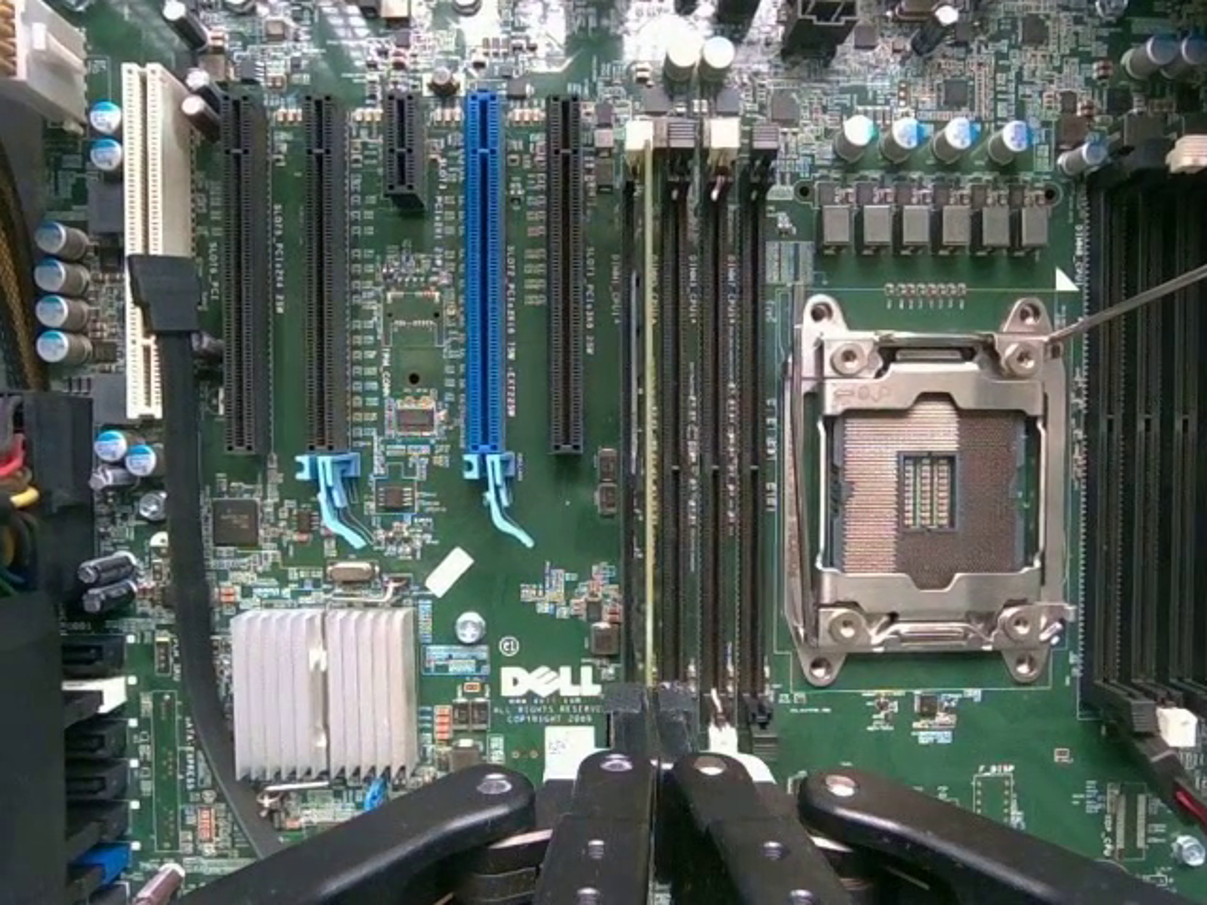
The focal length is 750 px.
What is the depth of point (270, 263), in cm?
19.2
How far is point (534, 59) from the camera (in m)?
0.193
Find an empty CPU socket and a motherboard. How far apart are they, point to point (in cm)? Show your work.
Empty CPU socket: pixel (930, 487), depth ≈ 19.6 cm
Motherboard: pixel (432, 338), depth ≈ 19.4 cm
Gap across the image ≈ 13.7 cm
Depth gap = 19.6 − 19.4 = 0.2 cm
Total distance = √(gap across the image² + depth gap²) = √(13.7² + 0.2²) = 13.7 cm
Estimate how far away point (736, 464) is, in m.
0.194
